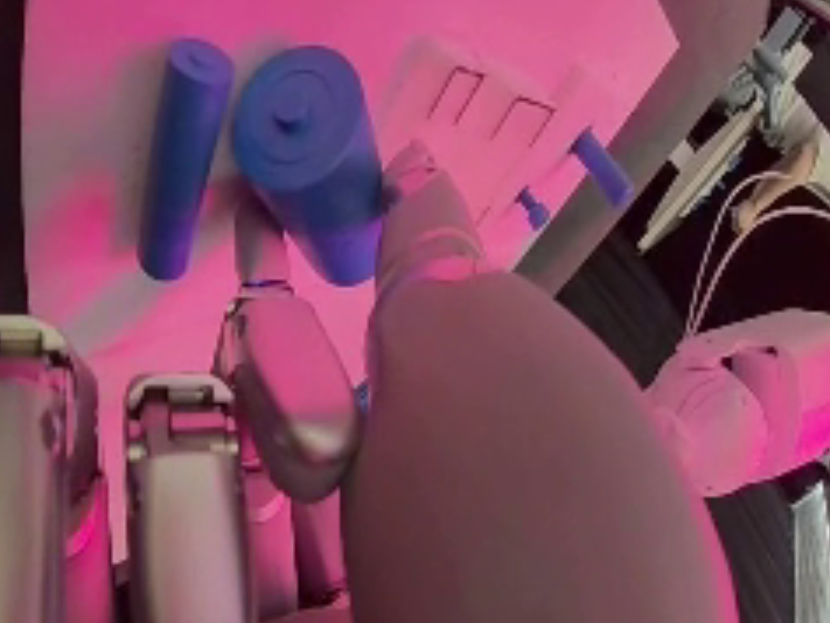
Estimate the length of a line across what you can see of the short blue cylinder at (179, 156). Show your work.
True span ≈ 4.9 cm
Endpoints: (153, 274), (206, 42)
Apparent span = sqrt((206 - 153)^2 + (274 - 42)^2) = 238 px
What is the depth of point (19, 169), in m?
0.085
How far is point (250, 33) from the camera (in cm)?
9.8
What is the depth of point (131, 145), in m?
0.098
